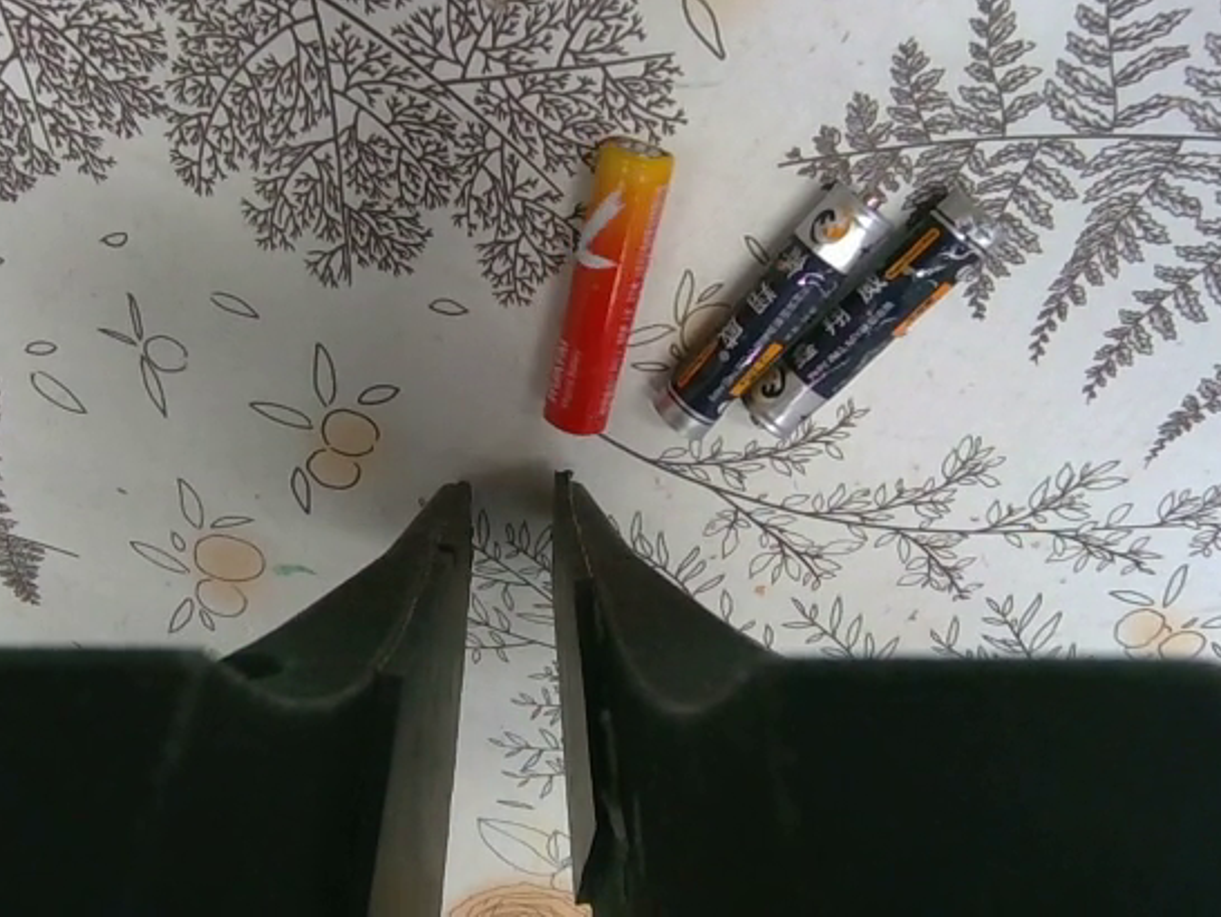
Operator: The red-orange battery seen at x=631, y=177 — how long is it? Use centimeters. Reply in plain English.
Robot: Around 4.6 cm long.
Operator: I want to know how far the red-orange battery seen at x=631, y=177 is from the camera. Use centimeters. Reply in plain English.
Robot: Its depth is about 11.8 cm.
